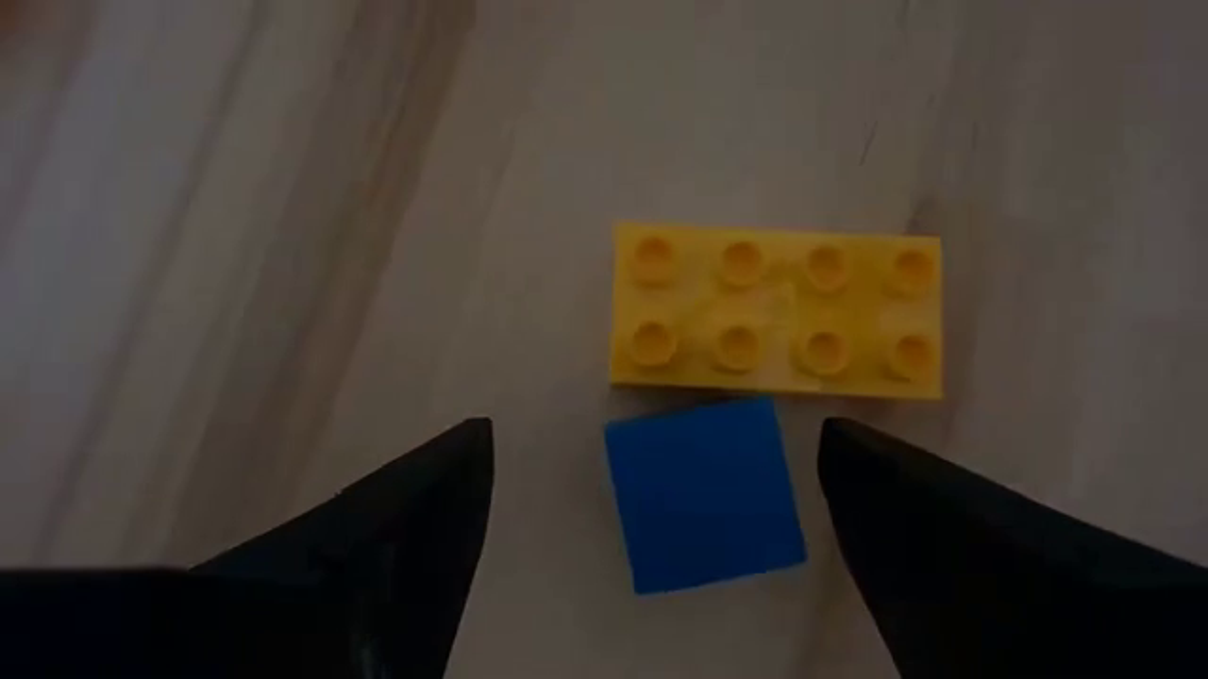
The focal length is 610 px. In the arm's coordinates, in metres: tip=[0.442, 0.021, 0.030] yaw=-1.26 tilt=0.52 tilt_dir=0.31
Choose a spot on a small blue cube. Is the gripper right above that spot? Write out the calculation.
Small blue cube: pixel (703, 495)
Where the gripper would land: (664, 451)
Offset right in the picture ≈ 0.006 m
Offset up in the picture ≈ -0.007 m
Picture right, in the arm's axes = (cos(yaw), sin(yaw)) = (cos(-1.26), sin(-1.26)) = (0.306, -0.952)
Picture up, in the arm's axes = (-sin(yaw), cos(yaw)) = (0.952, 0.306)
Move = offset right × picture right + offset up × picture up = 0.006 × (0.306, -0.952) + (-0.007) × (0.952, 0.306) = (-0.005, -0.008) m
Goal = tip + move = (0.442, 0.021) + (-0.005, -0.008) = (0.437, 0.013) m
Length of the move = √((-0.005)² + (-0.008)²) = 0.009 m
Lined up (within 0.02 m)? 0.009 < 0.02, so yes
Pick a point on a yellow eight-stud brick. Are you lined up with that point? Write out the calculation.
Yellow eight-stud brick: pixel (774, 308)
Where the gripper would land: (664, 451)
Offset right in the picture ≈ 0.021 m
Offset up in the picture ≈ 0.027 m
Picture right, in the arm's axes = (cos(yaw), sin(yaw)) = (cos(-1.26), sin(-1.26)) = (0.306, -0.952)
Picture up, in the arm's axes = (-sin(yaw), cos(yaw)) = (0.952, 0.306)
Move = offset right × picture right + offset up × picture up = 0.021 × (0.306, -0.952) + 0.027 × (0.952, 0.306) = (0.032, -0.012) m
Goal = tip + move = (0.442, 0.021) + (0.032, -0.012) = (0.474, 0.009) m
Length of the move = √(0.032² + (-0.012)²) = 0.034 m
Lined up (within 0.02 m)? 0.034 ≥ 0.02, so no
